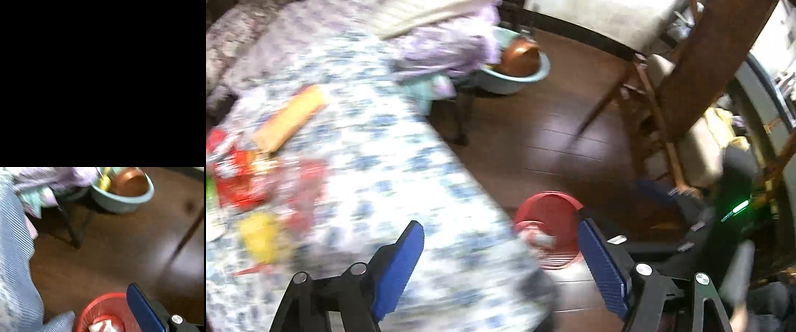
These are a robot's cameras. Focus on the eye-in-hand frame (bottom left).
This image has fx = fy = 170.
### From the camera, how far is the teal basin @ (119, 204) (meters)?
About 0.789 meters.

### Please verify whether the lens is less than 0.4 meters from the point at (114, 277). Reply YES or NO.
NO.

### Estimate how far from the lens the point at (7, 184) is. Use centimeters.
About 41.2 centimeters.

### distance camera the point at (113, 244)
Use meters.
About 0.787 meters.

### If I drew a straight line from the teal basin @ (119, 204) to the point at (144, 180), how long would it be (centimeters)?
About 19.7 centimeters.

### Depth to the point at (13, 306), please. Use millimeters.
About 228 millimeters.

